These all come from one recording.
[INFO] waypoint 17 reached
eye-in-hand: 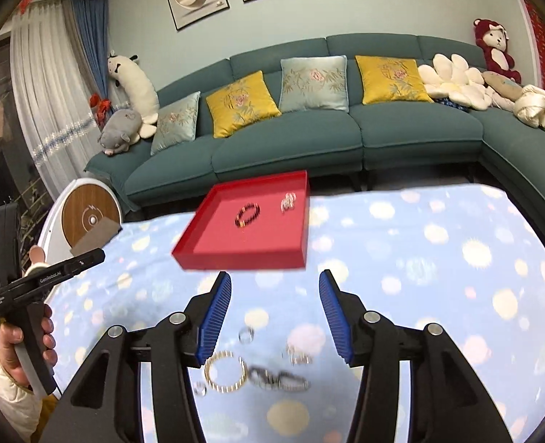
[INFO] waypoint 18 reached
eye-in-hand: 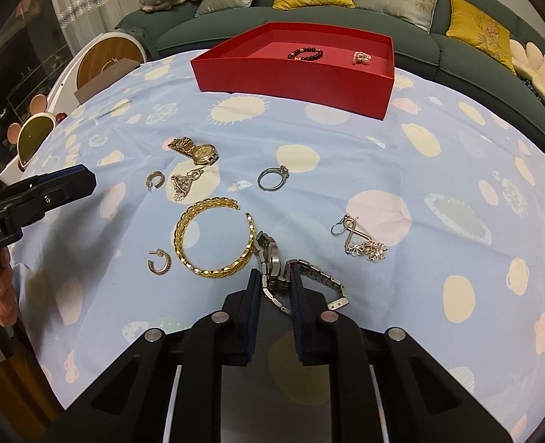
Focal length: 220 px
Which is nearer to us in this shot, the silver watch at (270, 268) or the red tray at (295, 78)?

The silver watch

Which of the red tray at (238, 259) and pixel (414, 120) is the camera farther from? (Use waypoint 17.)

Pixel (414, 120)

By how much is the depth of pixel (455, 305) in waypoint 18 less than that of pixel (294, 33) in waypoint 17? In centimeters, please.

106.1 cm

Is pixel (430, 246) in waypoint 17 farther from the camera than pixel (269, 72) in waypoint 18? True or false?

True

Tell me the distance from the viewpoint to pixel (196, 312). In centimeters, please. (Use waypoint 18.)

About 12.2 cm

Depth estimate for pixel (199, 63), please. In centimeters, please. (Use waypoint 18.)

About 21.3 cm

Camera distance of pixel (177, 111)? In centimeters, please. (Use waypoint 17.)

About 130.7 cm

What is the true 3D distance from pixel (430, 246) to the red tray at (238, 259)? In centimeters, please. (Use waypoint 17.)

About 31.4 cm

